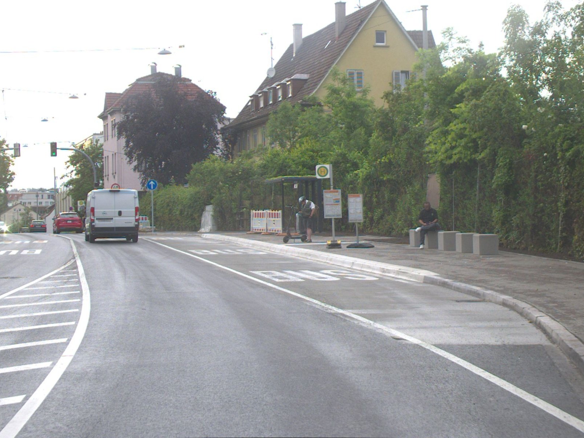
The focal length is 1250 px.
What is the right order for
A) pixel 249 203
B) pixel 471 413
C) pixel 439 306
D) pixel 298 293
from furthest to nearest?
pixel 249 203 → pixel 298 293 → pixel 439 306 → pixel 471 413

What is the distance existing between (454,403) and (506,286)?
11635 millimetres

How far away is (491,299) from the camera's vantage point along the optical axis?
2002 centimetres

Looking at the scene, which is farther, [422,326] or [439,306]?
[439,306]

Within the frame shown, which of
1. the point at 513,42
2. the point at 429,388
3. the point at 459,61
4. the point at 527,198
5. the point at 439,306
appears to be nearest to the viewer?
the point at 429,388

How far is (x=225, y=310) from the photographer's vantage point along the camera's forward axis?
58.9ft

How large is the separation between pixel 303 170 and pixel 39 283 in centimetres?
3858

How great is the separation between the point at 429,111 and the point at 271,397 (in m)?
36.9

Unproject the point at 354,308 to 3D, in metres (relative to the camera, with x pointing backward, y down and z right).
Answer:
(-18.19, 1.30, 0.91)

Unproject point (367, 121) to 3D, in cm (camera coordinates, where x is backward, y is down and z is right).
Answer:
(-5811, -450, 352)

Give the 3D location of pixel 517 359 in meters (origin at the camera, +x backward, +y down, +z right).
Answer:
(-11.86, 1.32, 2.13)

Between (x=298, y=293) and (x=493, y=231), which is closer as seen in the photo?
(x=298, y=293)

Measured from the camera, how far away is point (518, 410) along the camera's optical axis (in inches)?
360

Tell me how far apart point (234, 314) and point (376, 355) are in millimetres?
5157

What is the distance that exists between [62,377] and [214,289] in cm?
1117

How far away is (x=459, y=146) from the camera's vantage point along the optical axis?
37471 millimetres

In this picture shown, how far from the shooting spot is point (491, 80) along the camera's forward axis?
3413 cm

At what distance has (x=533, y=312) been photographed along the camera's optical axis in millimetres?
16787

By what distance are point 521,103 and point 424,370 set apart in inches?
841

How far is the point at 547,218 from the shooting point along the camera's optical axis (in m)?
31.3

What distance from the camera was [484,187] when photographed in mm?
37529

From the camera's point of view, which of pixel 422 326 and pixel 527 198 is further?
pixel 527 198

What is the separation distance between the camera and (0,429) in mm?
7876
